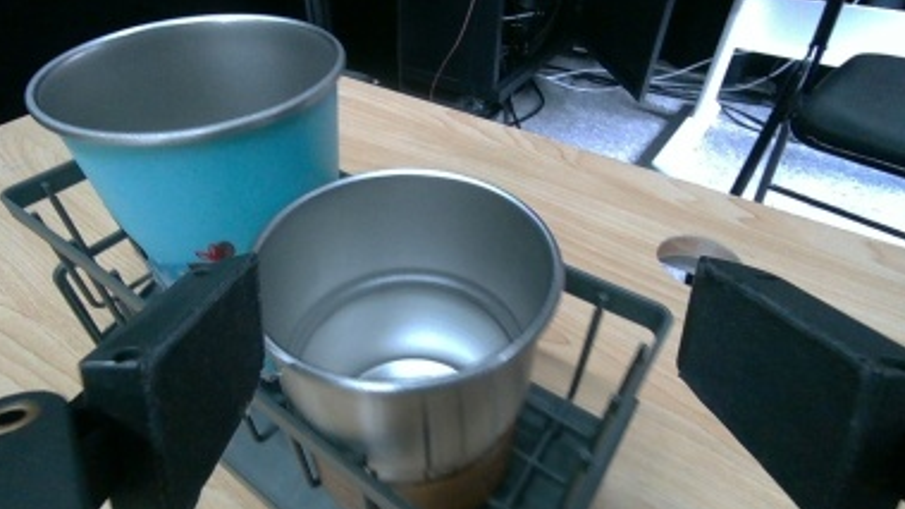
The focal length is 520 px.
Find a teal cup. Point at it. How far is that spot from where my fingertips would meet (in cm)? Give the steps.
Where the fingertips would meet: at (460, 290), depth: about 11.2 cm
Teal cup: at (196, 139), depth: about 12.0 cm
Forward = object depth - fingertip depth = 12.0 - 11.2 = 0.8 cm
Right of the fingertips: about -6.1 cm
Down from the fingertips: about -3.4 cm
Distance = sqrt(forward^2 + right^2 + down^2) = sqrt(0.8^2 + (-6.1)^2 + (-3.4)^2) = 7.0 cm
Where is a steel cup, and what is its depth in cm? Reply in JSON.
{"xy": [416, 333], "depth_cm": 18.6}
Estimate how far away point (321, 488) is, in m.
0.199
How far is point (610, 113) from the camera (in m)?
1.712
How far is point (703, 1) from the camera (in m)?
1.551
